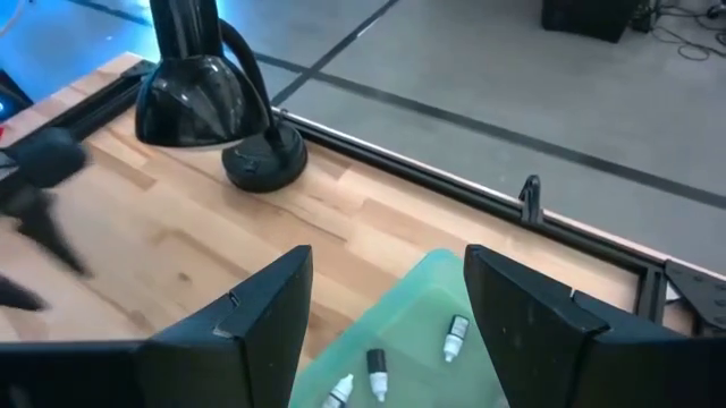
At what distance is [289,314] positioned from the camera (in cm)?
7.9

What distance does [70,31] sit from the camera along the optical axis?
2.77 metres

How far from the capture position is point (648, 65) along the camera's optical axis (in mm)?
2152

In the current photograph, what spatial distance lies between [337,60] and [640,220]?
1860 mm

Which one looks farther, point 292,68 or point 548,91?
point 292,68

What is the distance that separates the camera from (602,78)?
210.2 centimetres

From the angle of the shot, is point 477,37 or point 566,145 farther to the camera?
point 477,37

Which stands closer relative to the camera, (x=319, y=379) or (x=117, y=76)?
(x=319, y=379)

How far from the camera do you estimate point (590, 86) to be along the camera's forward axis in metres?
2.07

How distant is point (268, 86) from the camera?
225.8 cm

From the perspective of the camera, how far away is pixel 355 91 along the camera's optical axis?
7.152ft

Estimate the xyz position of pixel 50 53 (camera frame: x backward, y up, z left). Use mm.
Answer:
(-2570, 1039, 2181)

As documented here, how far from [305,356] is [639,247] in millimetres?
414

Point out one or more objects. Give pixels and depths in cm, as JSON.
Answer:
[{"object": "black rail", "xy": [455, 186], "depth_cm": 51.6}]

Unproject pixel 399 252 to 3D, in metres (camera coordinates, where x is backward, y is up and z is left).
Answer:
(-0.472, -0.064, -0.049)

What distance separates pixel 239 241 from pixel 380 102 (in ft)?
5.70

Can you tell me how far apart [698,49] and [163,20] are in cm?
299.6

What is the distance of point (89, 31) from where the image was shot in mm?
2754
